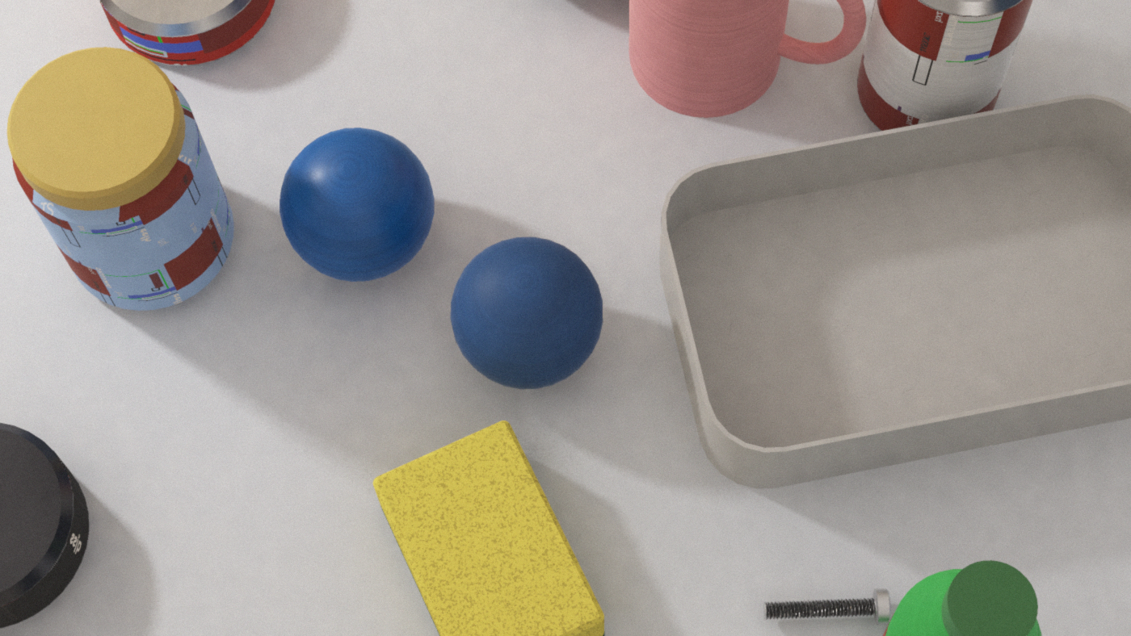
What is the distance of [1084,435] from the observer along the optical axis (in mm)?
843

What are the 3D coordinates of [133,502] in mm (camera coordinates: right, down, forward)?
(-190, 81, 842)

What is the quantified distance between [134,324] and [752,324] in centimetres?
28.2

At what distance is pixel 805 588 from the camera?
0.819 meters

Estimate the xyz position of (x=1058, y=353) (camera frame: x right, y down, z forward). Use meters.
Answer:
(0.220, 0.016, 0.856)

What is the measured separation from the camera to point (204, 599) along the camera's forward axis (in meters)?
0.823

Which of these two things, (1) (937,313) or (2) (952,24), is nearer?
(2) (952,24)

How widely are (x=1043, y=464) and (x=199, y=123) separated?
422mm

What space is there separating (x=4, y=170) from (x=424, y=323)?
21.8 centimetres

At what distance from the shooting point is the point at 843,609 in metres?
0.804

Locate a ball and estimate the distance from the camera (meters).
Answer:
(527, 312), 0.804 meters

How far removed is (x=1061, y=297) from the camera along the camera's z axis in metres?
0.867

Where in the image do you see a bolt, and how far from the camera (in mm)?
(834, 608), 805 mm

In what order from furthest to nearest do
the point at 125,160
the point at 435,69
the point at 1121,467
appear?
1. the point at 435,69
2. the point at 1121,467
3. the point at 125,160

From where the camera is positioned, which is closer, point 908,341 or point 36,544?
point 36,544

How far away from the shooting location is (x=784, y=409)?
2.784 ft

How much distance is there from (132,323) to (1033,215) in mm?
417

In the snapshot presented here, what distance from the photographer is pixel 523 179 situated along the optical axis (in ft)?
2.957

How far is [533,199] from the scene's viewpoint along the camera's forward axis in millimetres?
897
